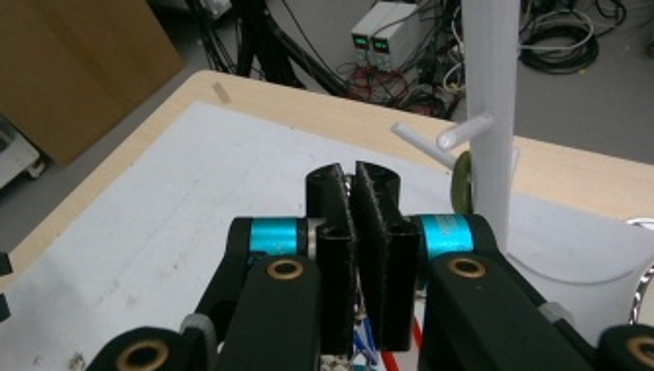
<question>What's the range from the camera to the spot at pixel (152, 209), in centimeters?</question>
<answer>50.3</answer>
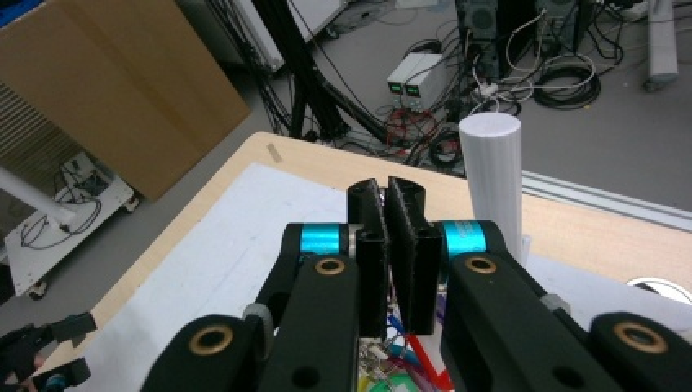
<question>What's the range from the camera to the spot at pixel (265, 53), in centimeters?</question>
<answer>196.7</answer>
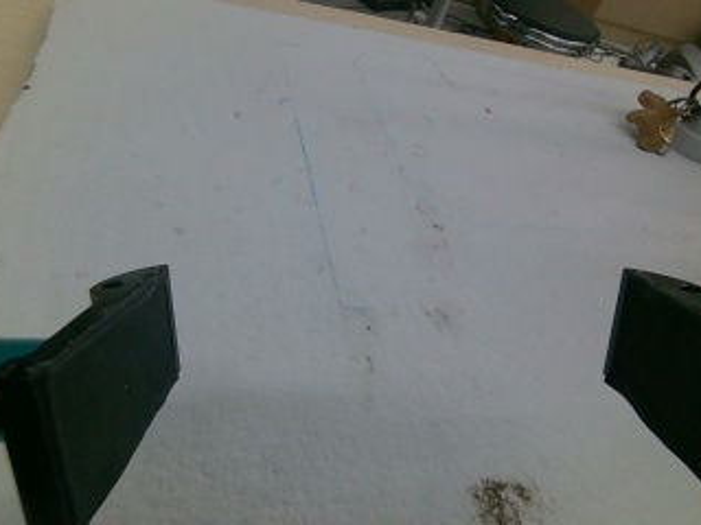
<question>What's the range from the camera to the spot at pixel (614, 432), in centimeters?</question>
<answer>19.0</answer>
